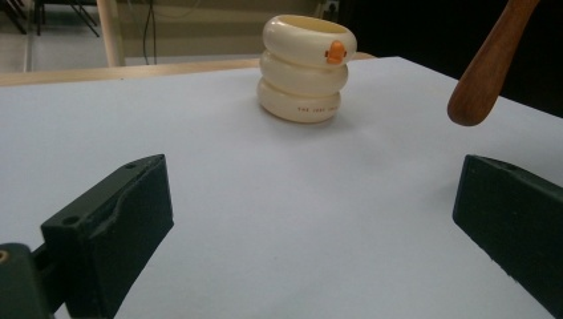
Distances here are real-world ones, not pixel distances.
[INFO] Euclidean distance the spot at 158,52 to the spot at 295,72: 138.7 centimeters
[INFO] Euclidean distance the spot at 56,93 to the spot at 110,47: 149.0 centimeters
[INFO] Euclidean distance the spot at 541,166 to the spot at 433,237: 22.8 centimeters
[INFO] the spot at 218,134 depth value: 29.2 centimeters
